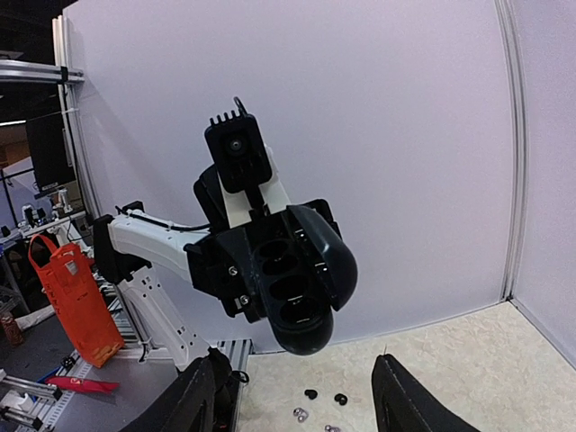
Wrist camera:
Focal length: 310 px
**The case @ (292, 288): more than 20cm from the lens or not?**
No

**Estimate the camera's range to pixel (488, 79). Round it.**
Approx. 54cm

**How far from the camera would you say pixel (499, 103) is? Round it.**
Approx. 56cm

